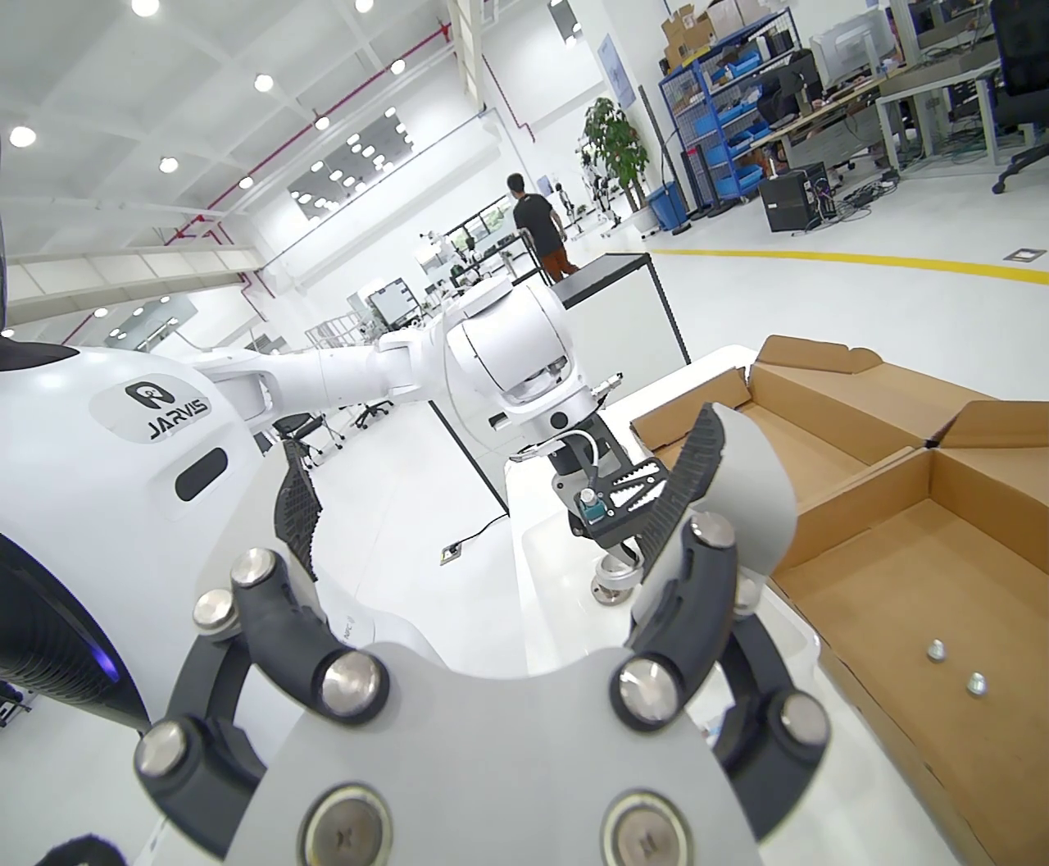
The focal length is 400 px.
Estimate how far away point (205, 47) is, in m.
3.341
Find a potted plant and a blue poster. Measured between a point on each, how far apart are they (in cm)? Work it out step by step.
Potted plant: at (613, 139), depth ≈ 416.3 cm
Blue poster: at (610, 58), depth ≈ 387.2 cm
Gap in the image plane ≈ 69.6 cm
Depth gap = 416.3 - 387.2 = 29.1 cm
Distance = √(gap in the image plane² + depth gap²) = √(69.6² + 29.1²) = 75.4 cm
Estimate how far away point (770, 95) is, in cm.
310.6
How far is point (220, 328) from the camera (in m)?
5.955
